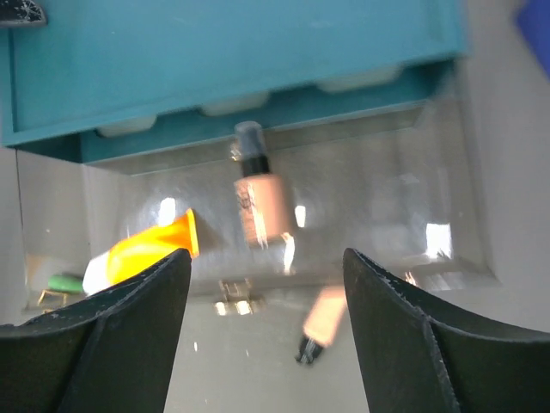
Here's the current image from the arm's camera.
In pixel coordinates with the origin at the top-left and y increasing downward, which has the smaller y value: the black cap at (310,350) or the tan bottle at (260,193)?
the tan bottle
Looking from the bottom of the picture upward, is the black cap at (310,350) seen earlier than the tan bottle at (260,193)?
yes
